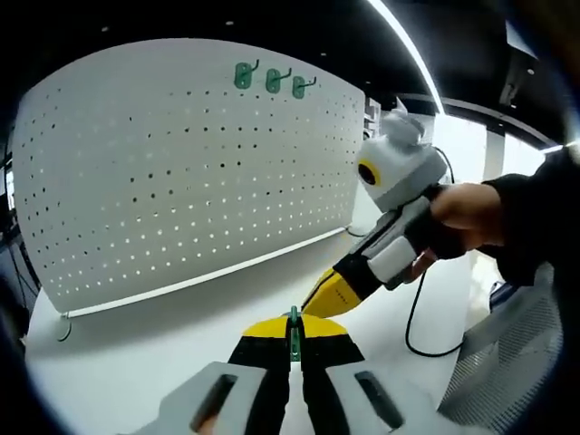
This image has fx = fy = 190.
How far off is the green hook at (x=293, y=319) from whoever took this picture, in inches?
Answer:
4.5in
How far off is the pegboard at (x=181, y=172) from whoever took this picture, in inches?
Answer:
8.4in
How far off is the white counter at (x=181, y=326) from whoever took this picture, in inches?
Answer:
7.8in
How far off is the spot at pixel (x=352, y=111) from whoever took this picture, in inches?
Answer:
14.4in
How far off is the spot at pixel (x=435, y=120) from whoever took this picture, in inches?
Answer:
134.5in
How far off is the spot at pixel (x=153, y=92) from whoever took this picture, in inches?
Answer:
5.7in
